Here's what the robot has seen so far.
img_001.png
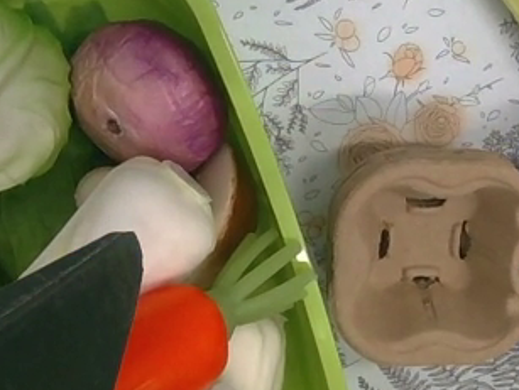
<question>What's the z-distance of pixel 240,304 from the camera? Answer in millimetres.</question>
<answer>275</answer>
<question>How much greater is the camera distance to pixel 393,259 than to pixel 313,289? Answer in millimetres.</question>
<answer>54</answer>
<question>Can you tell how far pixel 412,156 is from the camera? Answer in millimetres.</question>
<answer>305</answer>
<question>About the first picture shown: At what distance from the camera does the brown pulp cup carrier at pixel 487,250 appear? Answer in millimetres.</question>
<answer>333</answer>
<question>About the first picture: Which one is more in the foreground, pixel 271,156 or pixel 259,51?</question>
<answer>pixel 271,156</answer>
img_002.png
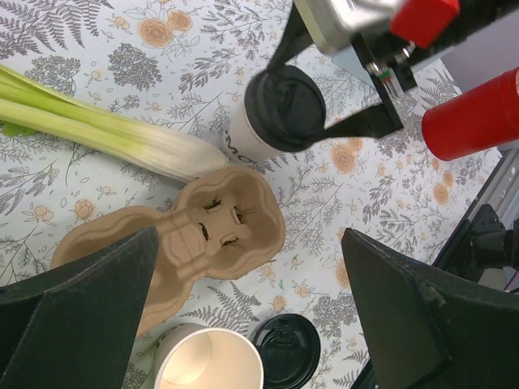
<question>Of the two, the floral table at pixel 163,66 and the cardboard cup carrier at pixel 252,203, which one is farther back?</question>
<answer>floral table</answer>
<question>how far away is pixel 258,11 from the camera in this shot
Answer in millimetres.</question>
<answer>475</answer>
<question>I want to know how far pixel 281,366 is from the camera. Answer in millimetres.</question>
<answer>379</answer>
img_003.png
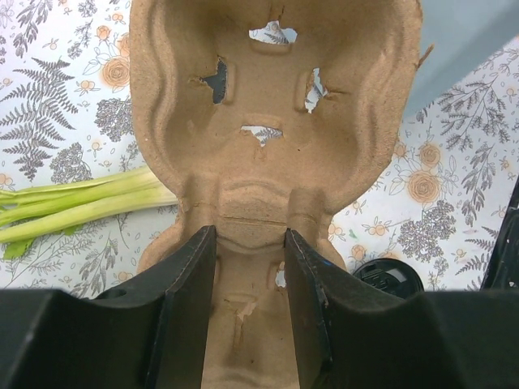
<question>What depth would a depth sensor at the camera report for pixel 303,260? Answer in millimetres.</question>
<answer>101</answer>
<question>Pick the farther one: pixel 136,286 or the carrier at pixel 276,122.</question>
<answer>carrier at pixel 276,122</answer>
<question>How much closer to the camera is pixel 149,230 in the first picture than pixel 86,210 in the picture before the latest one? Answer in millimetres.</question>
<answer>76</answer>
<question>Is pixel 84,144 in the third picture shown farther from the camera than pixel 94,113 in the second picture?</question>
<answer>Yes.</answer>
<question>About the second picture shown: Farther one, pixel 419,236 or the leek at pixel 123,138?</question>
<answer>pixel 419,236</answer>
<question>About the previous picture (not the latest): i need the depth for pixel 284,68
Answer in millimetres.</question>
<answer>310</answer>
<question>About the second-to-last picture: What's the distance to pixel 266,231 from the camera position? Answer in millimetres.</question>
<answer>346</answer>
